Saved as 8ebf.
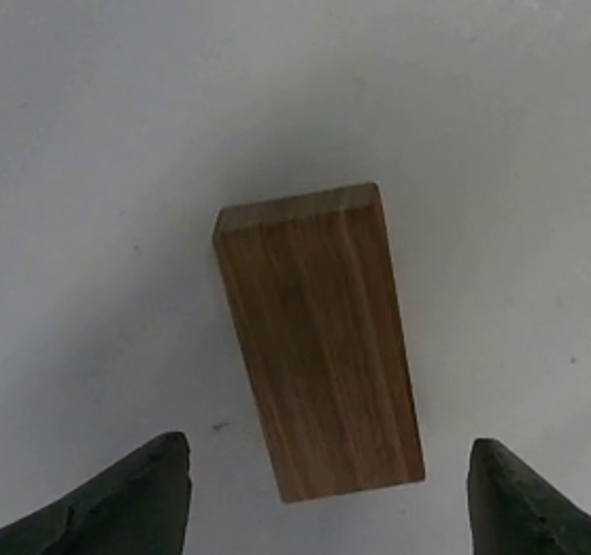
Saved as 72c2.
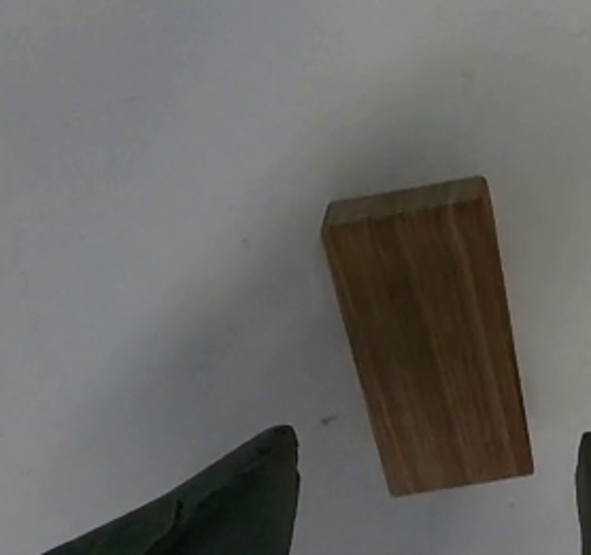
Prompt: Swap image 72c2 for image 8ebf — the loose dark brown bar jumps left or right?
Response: left

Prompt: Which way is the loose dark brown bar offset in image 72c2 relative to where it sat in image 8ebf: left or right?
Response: right

